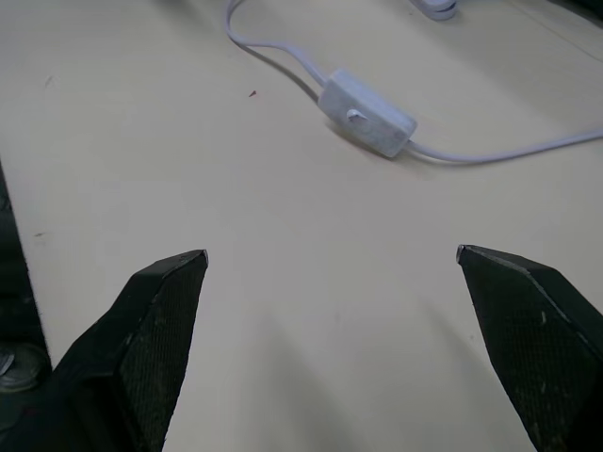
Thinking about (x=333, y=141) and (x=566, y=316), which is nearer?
(x=566, y=316)

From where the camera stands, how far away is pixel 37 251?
19.9cm

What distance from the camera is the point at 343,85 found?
8.41 inches

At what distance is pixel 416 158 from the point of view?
0.227 metres

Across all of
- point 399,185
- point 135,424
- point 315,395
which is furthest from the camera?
point 399,185

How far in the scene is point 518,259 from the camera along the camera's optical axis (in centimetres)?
8.2

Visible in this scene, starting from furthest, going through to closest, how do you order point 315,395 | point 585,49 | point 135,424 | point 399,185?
point 585,49, point 399,185, point 315,395, point 135,424

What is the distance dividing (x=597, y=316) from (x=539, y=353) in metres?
0.012

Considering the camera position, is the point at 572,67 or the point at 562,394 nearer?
the point at 562,394

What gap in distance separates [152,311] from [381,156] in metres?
0.190

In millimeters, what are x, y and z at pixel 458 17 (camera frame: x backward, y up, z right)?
(-300, 170, 132)

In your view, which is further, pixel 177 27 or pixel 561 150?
pixel 177 27

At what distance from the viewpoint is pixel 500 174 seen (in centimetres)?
21.9

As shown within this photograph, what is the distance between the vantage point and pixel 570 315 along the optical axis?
0.063 metres

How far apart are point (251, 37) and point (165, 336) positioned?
0.897ft

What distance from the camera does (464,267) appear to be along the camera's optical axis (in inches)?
3.98

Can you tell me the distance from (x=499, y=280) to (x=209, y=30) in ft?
0.961

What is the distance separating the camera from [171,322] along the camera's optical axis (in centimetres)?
7.6

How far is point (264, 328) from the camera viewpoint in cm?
15.9

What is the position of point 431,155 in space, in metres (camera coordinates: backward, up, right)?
(-0.227, 0.043, 0.083)

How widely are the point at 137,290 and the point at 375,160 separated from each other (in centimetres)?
18.3

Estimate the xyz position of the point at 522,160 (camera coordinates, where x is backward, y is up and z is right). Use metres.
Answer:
(-0.225, 0.040, 0.138)

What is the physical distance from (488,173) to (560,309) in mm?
176
